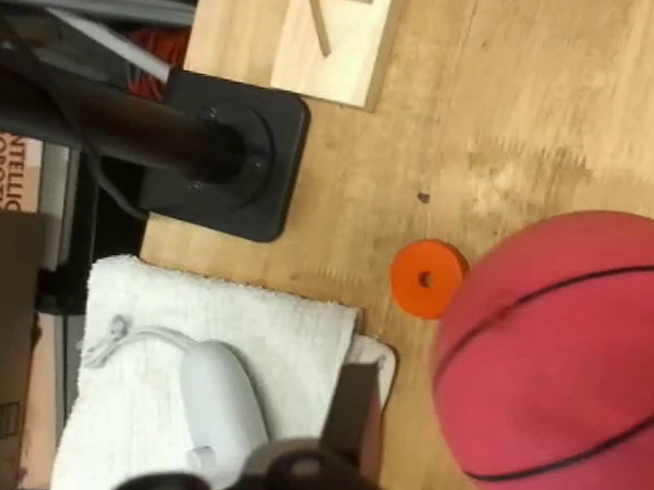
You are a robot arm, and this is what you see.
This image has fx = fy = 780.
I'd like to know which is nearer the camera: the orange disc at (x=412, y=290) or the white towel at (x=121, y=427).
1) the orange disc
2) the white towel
1
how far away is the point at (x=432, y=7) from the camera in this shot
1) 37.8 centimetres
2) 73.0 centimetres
1
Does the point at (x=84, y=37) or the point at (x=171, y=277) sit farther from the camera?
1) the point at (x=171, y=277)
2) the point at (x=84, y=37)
2
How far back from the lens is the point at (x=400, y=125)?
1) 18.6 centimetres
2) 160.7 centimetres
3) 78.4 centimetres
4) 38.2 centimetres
4
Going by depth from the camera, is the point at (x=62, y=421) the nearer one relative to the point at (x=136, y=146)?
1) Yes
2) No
2
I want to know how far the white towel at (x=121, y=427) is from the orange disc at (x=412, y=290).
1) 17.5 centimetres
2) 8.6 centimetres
1
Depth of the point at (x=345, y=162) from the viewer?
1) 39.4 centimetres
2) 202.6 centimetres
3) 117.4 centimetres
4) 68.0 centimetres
1
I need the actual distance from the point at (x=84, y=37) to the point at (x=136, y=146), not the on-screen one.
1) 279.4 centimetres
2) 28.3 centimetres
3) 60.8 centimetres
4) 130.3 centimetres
4
